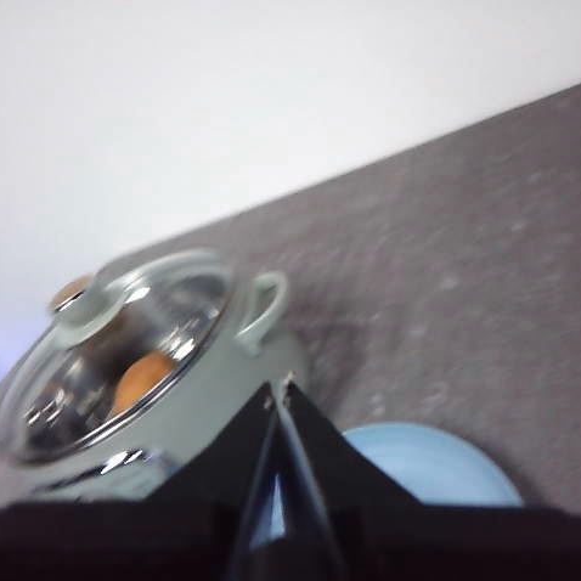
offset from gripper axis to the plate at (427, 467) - right by 10 cm, down by 17 cm
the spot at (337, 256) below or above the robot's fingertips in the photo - above
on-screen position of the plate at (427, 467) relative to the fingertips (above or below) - below
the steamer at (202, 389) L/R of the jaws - left
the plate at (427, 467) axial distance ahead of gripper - 18 cm
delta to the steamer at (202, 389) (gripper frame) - left by 5 cm, down by 13 cm, forward by 21 cm
